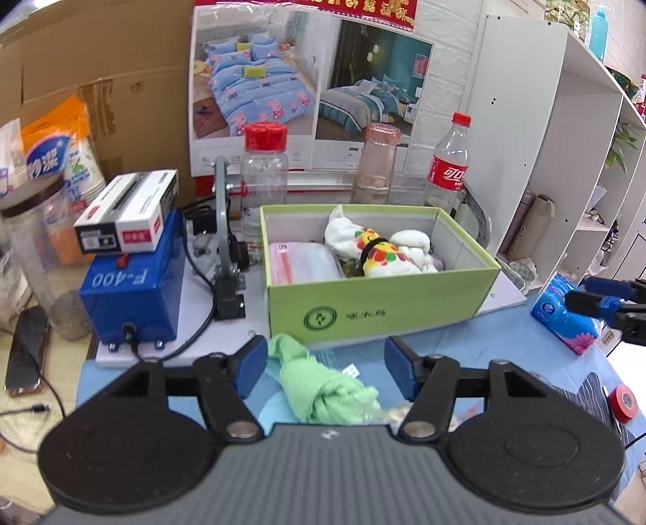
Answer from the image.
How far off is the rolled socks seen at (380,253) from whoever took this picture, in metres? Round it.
0.34 meters
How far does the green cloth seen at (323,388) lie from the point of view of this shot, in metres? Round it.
0.24 meters
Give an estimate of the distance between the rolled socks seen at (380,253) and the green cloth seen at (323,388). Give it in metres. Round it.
0.16 meters
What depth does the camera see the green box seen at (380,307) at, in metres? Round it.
0.30 meters
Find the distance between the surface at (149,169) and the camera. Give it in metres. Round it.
0.40 meters
